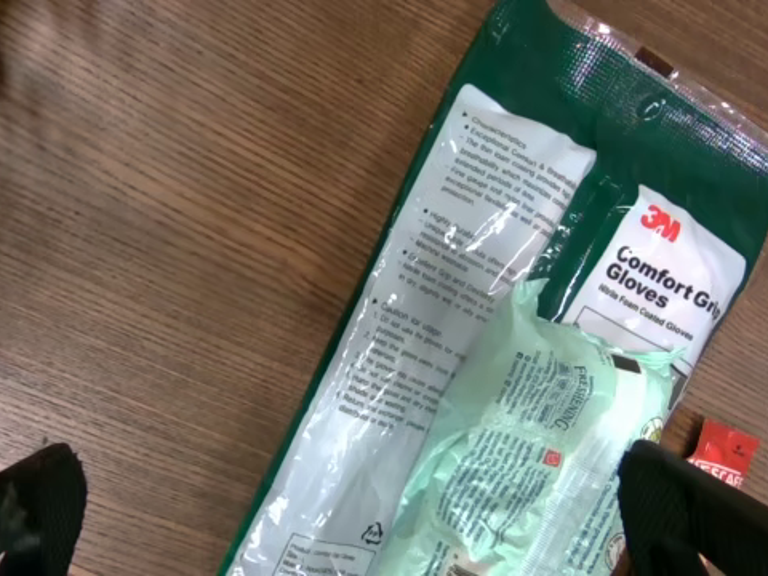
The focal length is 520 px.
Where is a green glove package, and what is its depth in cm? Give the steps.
Position in the image: (597, 183)
Edge pixels: (365, 274), (664, 417)
Size in the image = √((664 - 365)² + (417 - 274)²) = 331 px
True size ≈ 10.7 cm
Depth = focal length · true size / size in the image = 520 · 10.7 / 331 = 16.8 cm
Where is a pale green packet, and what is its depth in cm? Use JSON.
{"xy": [554, 399], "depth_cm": 15.1}
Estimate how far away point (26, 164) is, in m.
0.164
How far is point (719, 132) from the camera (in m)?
0.193
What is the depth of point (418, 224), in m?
0.177
